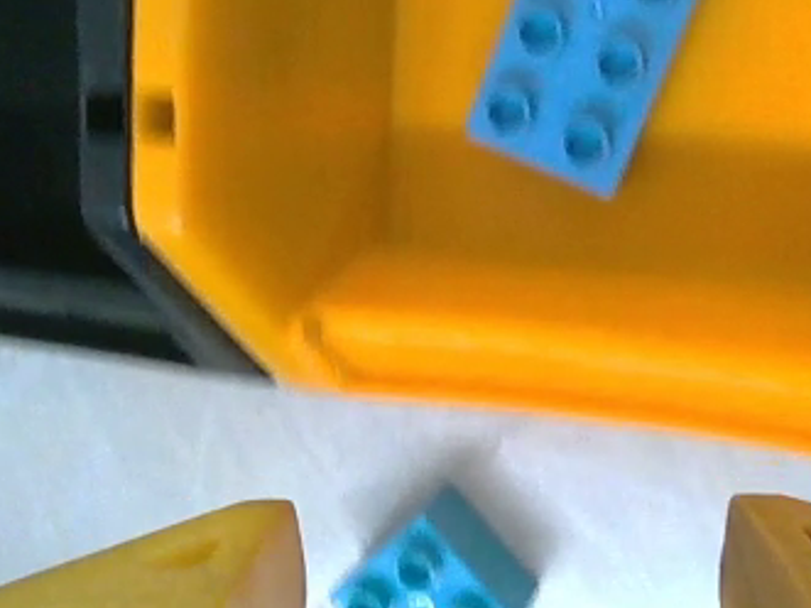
If the photo were flipped upside down, which of the blue two-by-four lego at (603,8) or the small blue lego at (432,592) would end up nearer the top edge?
Answer: the small blue lego
A gripper sweeps horizontally across the image from the left edge to the right edge. Which does it pass first, the small blue lego at (432,592) or the blue two-by-four lego at (603,8)?
Answer: the small blue lego
From the camera's angle, does the blue two-by-four lego at (603,8) head right if it's pushed at the small blue lego at (432,592)?
Answer: no
If this image were a map with north pointing down, which of the blue two-by-four lego at (603,8) or the small blue lego at (432,592) would lie further north?
Answer: the small blue lego
